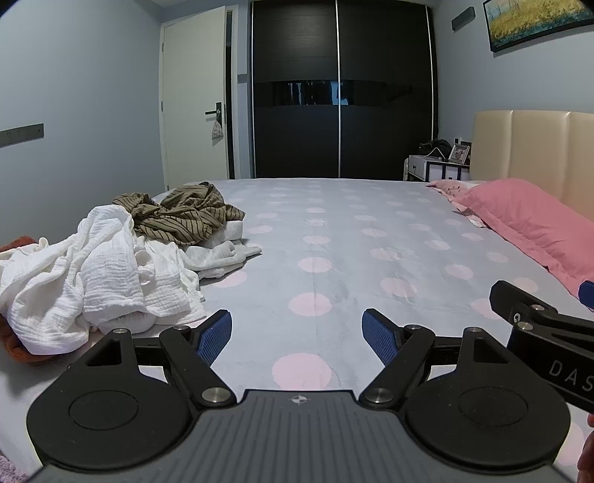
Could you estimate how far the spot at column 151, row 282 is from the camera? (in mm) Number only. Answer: 372
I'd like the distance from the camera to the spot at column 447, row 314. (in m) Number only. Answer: 0.41
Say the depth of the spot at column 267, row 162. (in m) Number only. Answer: 2.47
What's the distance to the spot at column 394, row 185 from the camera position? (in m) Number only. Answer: 1.42
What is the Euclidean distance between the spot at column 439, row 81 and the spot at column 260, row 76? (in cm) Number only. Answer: 166
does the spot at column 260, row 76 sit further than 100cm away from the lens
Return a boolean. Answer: True
